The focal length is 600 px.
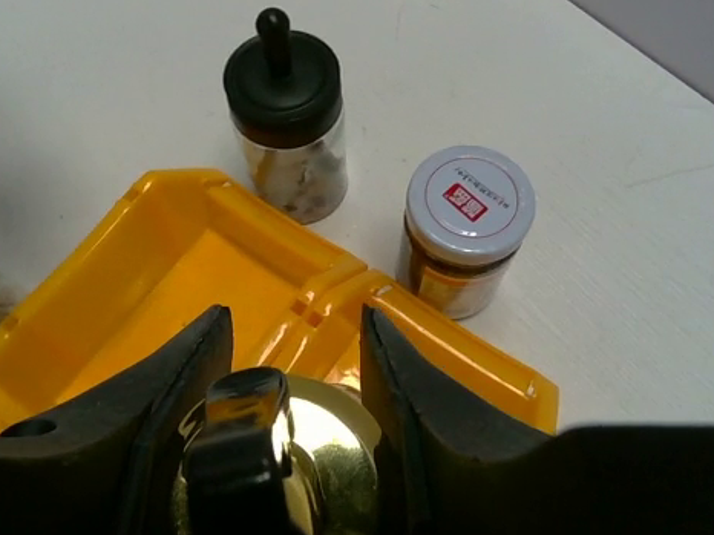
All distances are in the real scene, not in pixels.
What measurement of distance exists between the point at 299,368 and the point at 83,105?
285mm

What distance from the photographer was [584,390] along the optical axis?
35.1 cm

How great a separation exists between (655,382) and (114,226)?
314mm

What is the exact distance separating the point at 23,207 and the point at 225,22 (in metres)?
0.210

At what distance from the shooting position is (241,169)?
41.0 cm

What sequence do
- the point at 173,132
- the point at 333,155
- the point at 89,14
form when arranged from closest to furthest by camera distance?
1. the point at 333,155
2. the point at 173,132
3. the point at 89,14

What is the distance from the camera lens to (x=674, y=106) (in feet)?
1.412

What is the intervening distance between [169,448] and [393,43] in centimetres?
42.2

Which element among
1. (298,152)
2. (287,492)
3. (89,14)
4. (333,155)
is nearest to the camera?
(287,492)

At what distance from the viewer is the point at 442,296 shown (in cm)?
33.0

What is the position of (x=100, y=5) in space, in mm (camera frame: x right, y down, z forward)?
(-211, -216, 475)

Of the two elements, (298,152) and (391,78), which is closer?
(298,152)

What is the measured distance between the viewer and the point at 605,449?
0.034 m

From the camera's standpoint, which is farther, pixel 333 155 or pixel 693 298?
pixel 693 298

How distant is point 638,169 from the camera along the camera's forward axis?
1.345 feet

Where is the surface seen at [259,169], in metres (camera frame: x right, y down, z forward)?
(-0.056, -0.057, 0.343)

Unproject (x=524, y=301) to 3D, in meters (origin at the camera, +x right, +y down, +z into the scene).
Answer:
(0.102, 0.020, 0.372)

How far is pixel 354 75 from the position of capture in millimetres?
443

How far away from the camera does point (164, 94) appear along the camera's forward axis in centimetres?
43.7

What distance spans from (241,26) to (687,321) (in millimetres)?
375

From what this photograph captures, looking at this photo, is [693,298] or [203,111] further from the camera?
[203,111]

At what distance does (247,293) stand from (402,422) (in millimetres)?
299

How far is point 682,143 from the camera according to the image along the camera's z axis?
418mm
